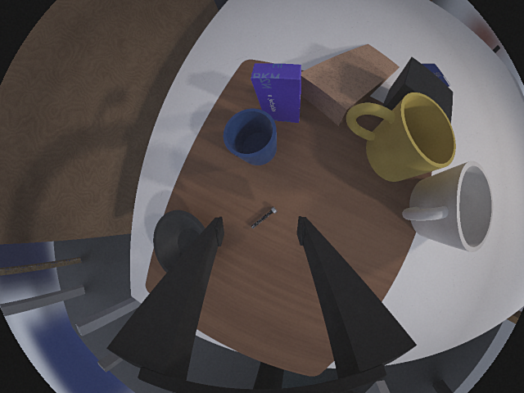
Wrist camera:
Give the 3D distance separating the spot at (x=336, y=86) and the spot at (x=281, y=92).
6.7 cm
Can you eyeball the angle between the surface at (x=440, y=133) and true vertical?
0 degrees
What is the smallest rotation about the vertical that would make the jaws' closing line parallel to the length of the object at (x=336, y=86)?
42 degrees
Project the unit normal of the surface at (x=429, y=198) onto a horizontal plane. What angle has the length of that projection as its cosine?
4 degrees
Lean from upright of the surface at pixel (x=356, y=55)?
78 degrees
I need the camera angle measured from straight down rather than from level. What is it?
11 degrees
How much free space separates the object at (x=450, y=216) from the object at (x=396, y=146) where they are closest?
1.3 cm
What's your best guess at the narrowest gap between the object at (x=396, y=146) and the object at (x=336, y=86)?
0.5 cm
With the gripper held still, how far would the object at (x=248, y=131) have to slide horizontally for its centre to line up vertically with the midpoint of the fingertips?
8.1 cm
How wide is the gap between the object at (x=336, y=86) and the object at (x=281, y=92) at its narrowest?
1.7 cm
